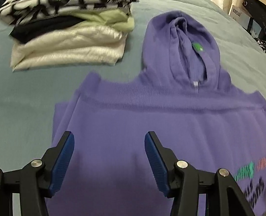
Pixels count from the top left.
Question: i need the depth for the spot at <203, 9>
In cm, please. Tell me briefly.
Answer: The spot at <203, 9> sits 61.7 cm from the camera.

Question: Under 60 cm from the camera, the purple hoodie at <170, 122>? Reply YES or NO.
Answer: YES

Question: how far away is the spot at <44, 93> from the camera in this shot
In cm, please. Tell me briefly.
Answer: Along the camera's viewing axis, the spot at <44, 93> is 24.7 cm out.

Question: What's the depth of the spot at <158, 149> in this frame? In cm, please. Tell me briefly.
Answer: The spot at <158, 149> appears at a camera distance of 9.9 cm.

